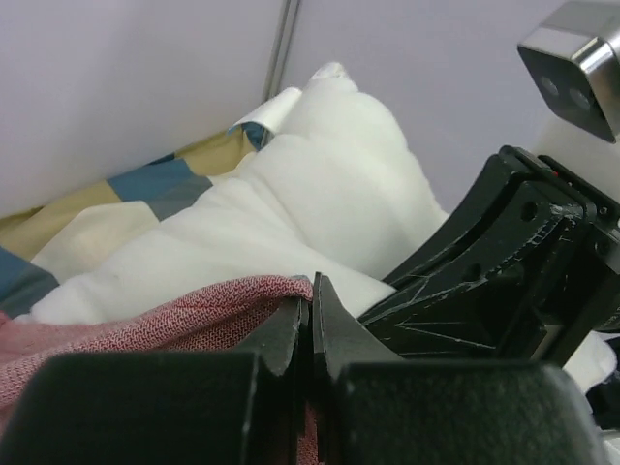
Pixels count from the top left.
Compute the depth of the surface at (x=91, y=238) in camera coordinates. Answer in a sentence.
The camera sees the surface at (x=91, y=238) at a depth of 0.631 metres.
Quick one: depth of the surface at (x=256, y=50)? Tell me briefly.
The surface at (x=256, y=50) sits 0.798 metres from the camera.
Which of these is closer to the viewer: the surface at (x=453, y=343) or the surface at (x=157, y=25)? Answer in a sentence.
Out of the surface at (x=453, y=343) and the surface at (x=157, y=25), closest to the camera is the surface at (x=453, y=343).
How far is it from the surface at (x=453, y=343) over to the surface at (x=91, y=238)? Answer in a sentence.
Measured point to point, the surface at (x=453, y=343) and the surface at (x=91, y=238) are 0.634 metres apart.
Estimate the distance from the camera to the surface at (x=287, y=312). Answer in a sentence.
The distance between the lens and the surface at (x=287, y=312) is 0.104 metres.
